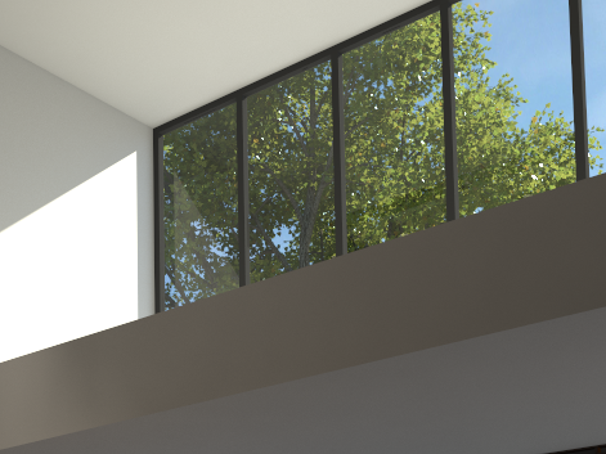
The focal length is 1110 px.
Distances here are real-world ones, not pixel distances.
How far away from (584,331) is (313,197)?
160 inches

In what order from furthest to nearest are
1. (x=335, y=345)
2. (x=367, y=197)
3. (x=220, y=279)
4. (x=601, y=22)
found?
(x=220, y=279) → (x=367, y=197) → (x=601, y=22) → (x=335, y=345)

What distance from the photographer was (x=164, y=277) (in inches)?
357

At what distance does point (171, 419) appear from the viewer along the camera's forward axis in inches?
219

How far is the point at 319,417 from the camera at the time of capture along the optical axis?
5.61 metres

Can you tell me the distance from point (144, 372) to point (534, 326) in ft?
6.77

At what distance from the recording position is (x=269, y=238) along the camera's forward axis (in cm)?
850

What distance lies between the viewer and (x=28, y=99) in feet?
28.0

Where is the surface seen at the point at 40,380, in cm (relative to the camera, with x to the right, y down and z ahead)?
(-142, 78, 604)

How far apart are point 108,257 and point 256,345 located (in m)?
3.79

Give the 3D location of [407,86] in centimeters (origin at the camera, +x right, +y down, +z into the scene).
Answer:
(69, -88, 814)

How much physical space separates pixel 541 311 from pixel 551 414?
1501 millimetres

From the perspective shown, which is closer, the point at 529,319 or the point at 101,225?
the point at 529,319

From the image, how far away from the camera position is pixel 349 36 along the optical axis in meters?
8.55

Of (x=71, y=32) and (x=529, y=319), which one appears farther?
(x=71, y=32)

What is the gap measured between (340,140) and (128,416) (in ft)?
11.0

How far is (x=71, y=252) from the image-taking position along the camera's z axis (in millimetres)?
8424

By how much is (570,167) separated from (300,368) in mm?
2881

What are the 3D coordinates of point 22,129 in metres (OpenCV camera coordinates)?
(-1.98, -0.66, 8.39)

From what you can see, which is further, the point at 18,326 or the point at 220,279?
the point at 220,279

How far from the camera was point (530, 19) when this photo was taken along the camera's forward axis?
771cm

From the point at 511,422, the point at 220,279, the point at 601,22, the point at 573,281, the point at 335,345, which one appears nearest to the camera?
the point at 573,281

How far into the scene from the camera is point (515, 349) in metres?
4.66
